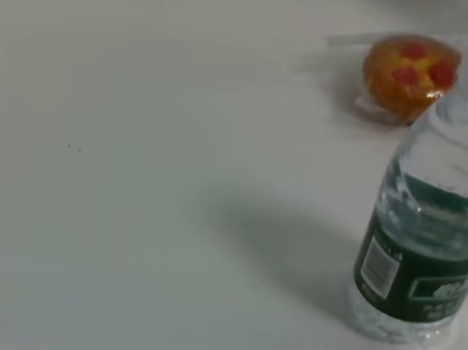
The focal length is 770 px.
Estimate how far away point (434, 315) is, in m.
0.405
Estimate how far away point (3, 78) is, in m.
0.565
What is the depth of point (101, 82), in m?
0.563
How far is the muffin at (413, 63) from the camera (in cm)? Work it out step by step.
True size: about 6.3 cm
Edge pixels: (374, 103), (437, 40)
Apparent size = sqrt((437 - 374)^2 + (103 - 40)^2) = 89 px
Distance from the camera = focal length * true size / apparent size = 770 * 6.3 / 89 = 54.5 cm
